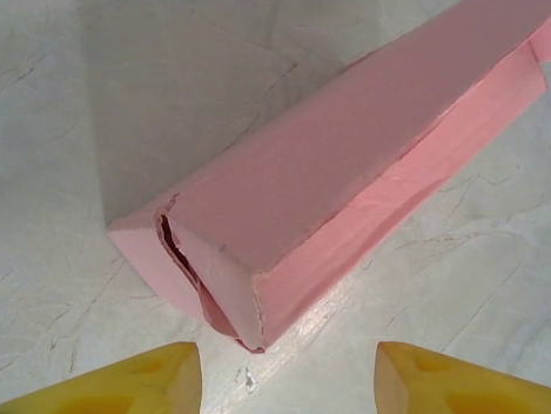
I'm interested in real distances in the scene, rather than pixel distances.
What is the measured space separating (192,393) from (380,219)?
0.072 meters

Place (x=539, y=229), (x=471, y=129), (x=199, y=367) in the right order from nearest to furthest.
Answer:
(x=199, y=367), (x=471, y=129), (x=539, y=229)

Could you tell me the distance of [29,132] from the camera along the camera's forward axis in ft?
0.613

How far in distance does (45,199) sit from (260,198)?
0.418ft

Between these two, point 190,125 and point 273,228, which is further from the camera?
point 190,125

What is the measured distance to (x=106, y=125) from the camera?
199mm

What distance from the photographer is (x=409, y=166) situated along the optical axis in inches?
5.43

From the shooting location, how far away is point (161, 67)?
0.211 metres

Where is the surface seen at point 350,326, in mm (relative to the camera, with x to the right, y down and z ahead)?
(40, 63, 247)

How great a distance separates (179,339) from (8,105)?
12.1cm

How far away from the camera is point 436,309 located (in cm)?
27.3

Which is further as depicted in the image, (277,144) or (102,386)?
(277,144)

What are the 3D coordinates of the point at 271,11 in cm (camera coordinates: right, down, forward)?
(-0.2, -10.2, 23.7)

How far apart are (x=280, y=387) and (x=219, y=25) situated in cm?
18.0

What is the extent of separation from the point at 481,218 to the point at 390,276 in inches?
3.21

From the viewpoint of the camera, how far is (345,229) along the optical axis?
127 millimetres

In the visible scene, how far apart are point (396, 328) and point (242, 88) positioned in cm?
15.6

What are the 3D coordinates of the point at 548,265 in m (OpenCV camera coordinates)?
(0.191, 0.041, 0.319)

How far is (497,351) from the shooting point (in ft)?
0.961

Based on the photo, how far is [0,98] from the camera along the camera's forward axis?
0.600 ft

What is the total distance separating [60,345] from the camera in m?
0.188

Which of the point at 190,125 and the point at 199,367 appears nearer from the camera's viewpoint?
the point at 199,367

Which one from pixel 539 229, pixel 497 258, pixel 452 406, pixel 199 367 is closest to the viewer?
pixel 452 406
